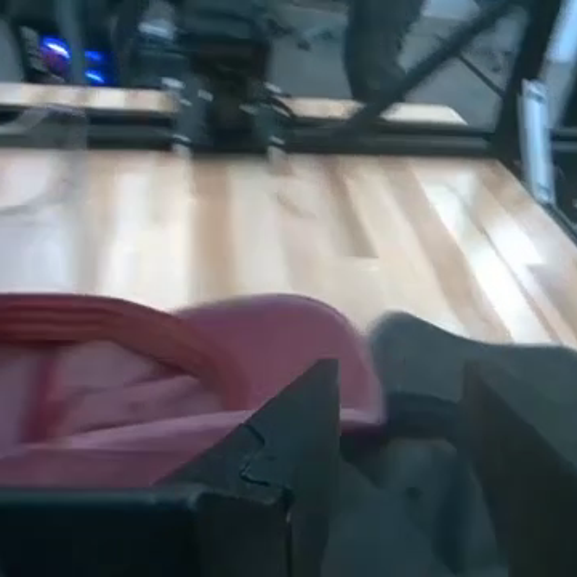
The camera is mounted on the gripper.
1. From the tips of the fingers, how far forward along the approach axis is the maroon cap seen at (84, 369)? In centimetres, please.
21.3 centimetres more.
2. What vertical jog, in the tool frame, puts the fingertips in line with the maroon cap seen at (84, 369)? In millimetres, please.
It's 112 millimetres down in the gripper's frame.
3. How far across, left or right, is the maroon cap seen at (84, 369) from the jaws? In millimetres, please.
Something like 195 millimetres left.
